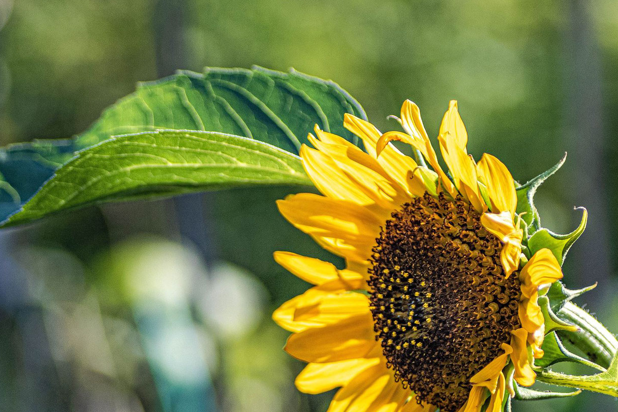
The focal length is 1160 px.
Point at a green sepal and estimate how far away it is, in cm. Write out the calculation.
Position in the image: (529, 200)
Endpoints: (531, 251), (564, 154)
Span in pixels = sqrt((564 - 531)^2 + (251 - 154)^2) = 102 px
True span ≈ 3.4 cm
Distance from the camera = focal length * true span / span in pixels = 1160 * 3.4 / 102 = 38.7 cm
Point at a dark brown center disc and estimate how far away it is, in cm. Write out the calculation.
Position in the image: (441, 297)
Endpoints: (434, 195), (449, 411)
Span in pixels = sqrt((449 - 434)^2 + (411 - 195)^2) = 217 px
True span ≈ 7.7 cm
Distance from the camera = focal length * true span / span in pixels = 1160 * 7.7 / 217 = 41.2 cm
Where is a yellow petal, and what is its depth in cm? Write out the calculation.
Position in the image: (459, 155)
Endpoints: (448, 105), (478, 209)
Span in pixels = sqrt((478 - 448)^2 + (209 - 105)^2) = 108 px
True span ≈ 3.5 cm
Distance from the camera = focal length * true span / span in pixels = 1160 * 3.5 / 108 = 37.6 cm
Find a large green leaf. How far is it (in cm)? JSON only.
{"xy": [143, 110], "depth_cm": 39.8}
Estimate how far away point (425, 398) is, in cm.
42.0
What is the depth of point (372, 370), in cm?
43.7
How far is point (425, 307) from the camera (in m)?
0.417
